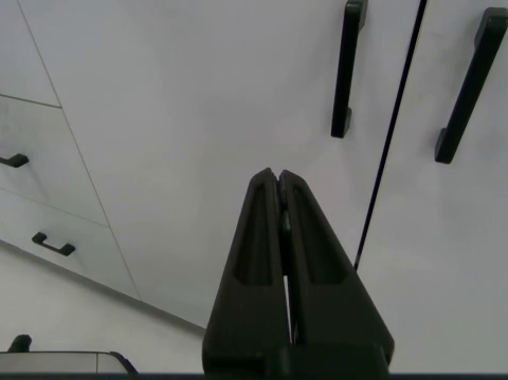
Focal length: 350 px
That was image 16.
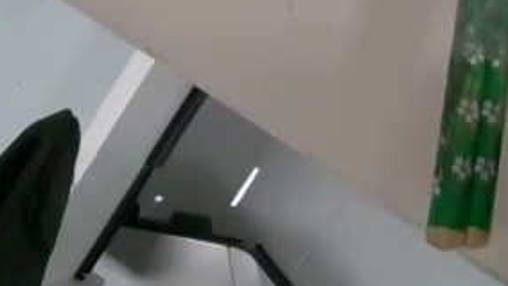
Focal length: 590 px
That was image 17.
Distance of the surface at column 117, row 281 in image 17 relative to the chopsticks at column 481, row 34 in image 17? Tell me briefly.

Close to 65.7 centimetres.

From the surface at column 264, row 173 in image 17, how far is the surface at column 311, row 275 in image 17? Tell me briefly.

18.1 centimetres or so.

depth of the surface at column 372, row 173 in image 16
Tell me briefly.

30.3 centimetres or so.

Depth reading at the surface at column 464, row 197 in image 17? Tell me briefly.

It's roughly 12.3 centimetres from the lens.

